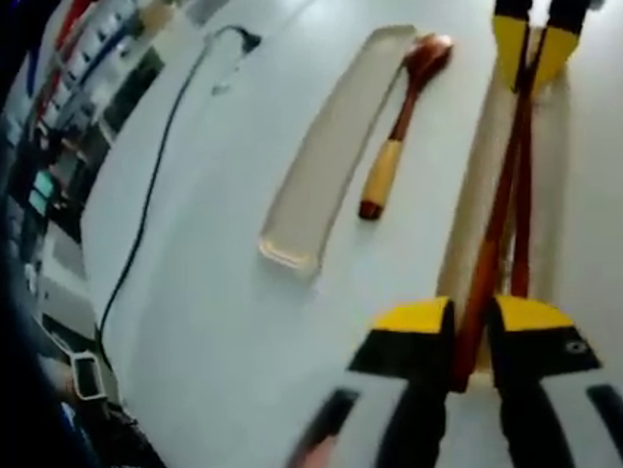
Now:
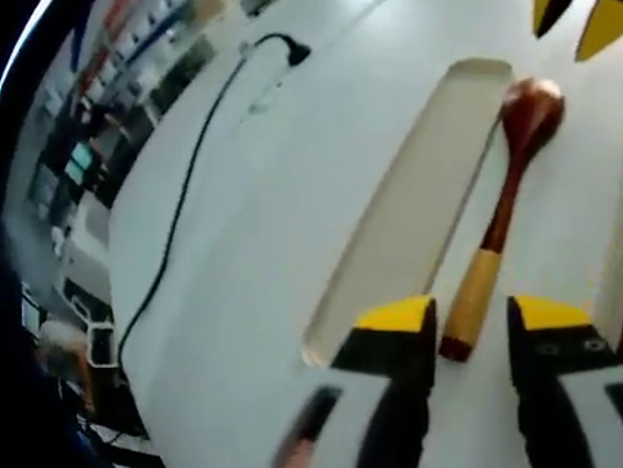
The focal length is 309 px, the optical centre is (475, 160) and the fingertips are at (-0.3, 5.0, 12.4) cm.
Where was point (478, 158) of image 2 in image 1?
[384, 94]
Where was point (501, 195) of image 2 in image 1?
[403, 107]
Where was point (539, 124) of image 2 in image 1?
[432, 62]
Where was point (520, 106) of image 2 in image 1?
[420, 54]
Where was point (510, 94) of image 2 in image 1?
[412, 46]
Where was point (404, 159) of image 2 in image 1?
[334, 101]
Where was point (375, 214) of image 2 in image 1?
[310, 144]
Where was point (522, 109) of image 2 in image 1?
[421, 56]
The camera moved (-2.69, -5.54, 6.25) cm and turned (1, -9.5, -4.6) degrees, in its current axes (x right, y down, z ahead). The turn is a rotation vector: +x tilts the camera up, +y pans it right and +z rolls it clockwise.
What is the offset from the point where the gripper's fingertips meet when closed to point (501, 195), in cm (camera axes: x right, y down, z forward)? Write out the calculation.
Match in image 1: (403, 107)
Lens distortion: small
Corrected for the turn = (403, 107) rotated by (-1, 9.5, 4.6) degrees = (460, 110)
Parallax in y = 110 - 195 = -85 px
Pixels from centre = 110 - 160 = -50 px
Depth = (focal length * move down - pixels from centre * move ahead) / parallax = (309 * (-5.54) - (-50) * 6.25) / (-85) = (-1711.86 - (-312.5)) / (-85) = -1399.36 / (-85) = 16.5 cm
Right of the camera = (x - centre x) * depth / focal length = (501 - 475) * 16.5 / 309 = 1.4 cm
Down from the camera = (y - centre y) * depth / focal length = (195 - 160) * 16.5 / 309 = 1.9 cm
From the fingertips = (right, down, depth) - fingertips = (1.4, 1.9, 16.5) - (-0.3, 5.0, 12.4) = (1.7, -3.1, 4.1) cm
Is that point where the fingertips would close? no
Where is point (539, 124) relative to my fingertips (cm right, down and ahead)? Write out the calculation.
Match in image 1: (432, 62)
Lens distortion: too large to triangulate
Depth: about 18.2 cm
Right of the camera: about 3.9 cm
Down from the camera: about -2.2 cm
From the fingertips = (right, down, depth) - fingertips = (3.9, -2.2, 18.2) - (-0.3, 5.0, 12.4) = (4.2, -7.2, 5.8) cm
Is that point where the fingertips would close? no
